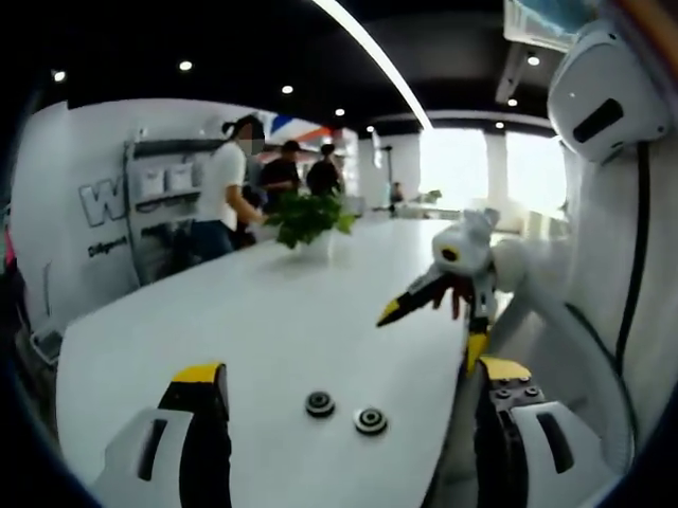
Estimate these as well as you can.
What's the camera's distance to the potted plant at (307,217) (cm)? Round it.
~84 centimeters
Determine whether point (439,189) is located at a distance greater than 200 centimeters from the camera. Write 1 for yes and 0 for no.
1
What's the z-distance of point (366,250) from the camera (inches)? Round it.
~42 inches
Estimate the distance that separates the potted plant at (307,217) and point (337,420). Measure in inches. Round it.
~28 inches
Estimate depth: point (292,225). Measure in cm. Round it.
~86 centimeters
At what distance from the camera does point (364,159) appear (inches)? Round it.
~198 inches
